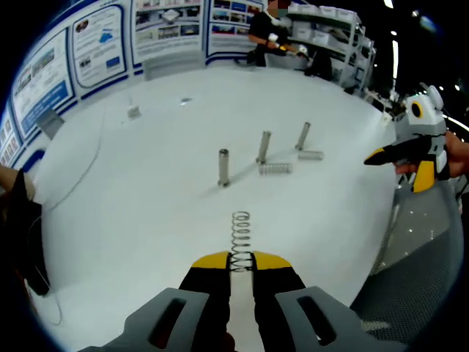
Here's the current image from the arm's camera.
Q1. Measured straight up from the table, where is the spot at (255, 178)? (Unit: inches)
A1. 0.0in.

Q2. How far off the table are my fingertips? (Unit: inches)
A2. 1.8in.

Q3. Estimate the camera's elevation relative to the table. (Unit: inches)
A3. 6.7in.

